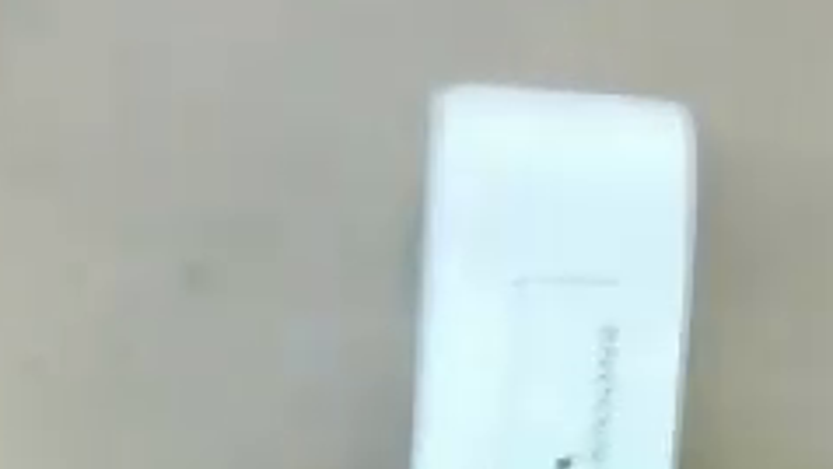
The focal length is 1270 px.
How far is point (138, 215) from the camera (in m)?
0.296
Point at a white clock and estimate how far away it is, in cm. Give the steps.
Pixel: (547, 428)
Edges: (415, 432), (681, 445)
Span in pixels = √((681 - 415)² + (445 - 432)²) = 266 px
Actual span ≈ 5.1 cm
Depth = focal length · actual span / span in pixels = 1270 · 5.1 / 266 = 24.3 cm
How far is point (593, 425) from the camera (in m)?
0.232
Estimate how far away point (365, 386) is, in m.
0.294
